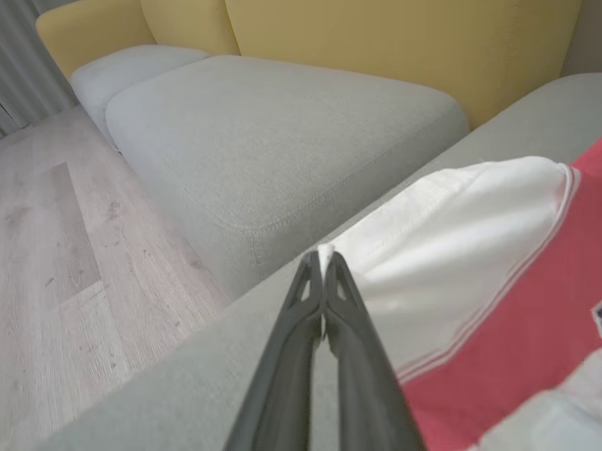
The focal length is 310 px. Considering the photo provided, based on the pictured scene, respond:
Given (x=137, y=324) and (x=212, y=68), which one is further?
(x=212, y=68)

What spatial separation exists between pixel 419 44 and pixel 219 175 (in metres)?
0.52

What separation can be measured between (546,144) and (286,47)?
0.92 m

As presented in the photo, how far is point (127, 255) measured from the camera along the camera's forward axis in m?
1.02

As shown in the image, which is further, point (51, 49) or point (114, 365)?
point (51, 49)

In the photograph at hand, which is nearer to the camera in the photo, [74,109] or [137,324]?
[137,324]

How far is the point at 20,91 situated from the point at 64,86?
310 millimetres

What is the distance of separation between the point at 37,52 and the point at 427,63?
124.41 inches

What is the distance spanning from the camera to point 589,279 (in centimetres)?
16.9

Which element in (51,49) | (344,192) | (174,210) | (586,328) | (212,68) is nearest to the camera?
(586,328)

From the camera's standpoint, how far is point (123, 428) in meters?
0.23

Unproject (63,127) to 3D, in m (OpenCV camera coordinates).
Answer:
(-1.715, -0.710, 2.305)

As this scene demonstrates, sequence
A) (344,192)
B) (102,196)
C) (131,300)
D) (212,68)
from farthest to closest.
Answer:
(102,196) > (212,68) > (131,300) > (344,192)

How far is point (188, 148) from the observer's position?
63.3 centimetres

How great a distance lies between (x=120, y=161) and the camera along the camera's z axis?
1604mm

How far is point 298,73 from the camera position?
82.2cm

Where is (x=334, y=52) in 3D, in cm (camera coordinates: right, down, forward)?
(9.6, -49.5, 88.2)

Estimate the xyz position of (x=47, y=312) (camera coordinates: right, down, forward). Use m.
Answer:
(-0.729, 0.251, 0.896)

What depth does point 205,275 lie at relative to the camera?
2.857 feet

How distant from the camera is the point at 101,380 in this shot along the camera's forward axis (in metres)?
0.69

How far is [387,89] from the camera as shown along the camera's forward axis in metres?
0.64

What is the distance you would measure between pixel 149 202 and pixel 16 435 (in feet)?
2.65

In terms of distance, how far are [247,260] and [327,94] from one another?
1.352ft
